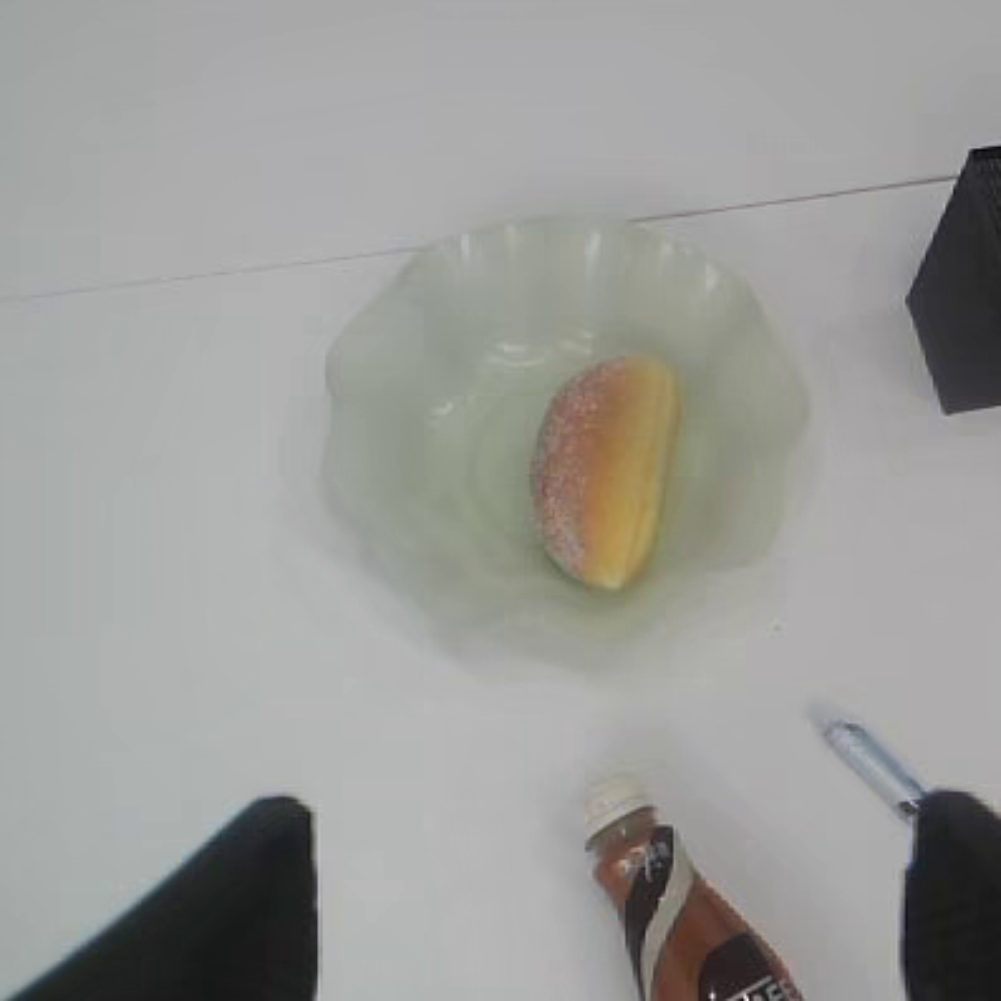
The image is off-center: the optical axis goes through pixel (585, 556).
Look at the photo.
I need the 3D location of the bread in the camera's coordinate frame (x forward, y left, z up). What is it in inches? (21.3, -0.3, 1.9)
